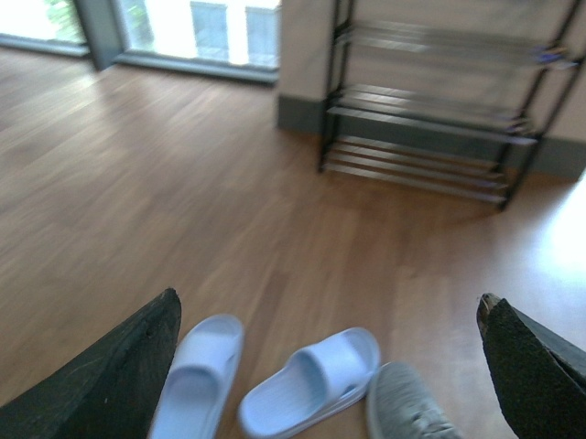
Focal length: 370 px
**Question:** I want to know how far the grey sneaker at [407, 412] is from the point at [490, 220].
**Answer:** ~0.555 m

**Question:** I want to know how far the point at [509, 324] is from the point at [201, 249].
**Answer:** ~0.747 m

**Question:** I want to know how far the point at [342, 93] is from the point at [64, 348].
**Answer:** ~0.894 m

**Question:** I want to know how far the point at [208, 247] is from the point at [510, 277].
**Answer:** ~0.630 m

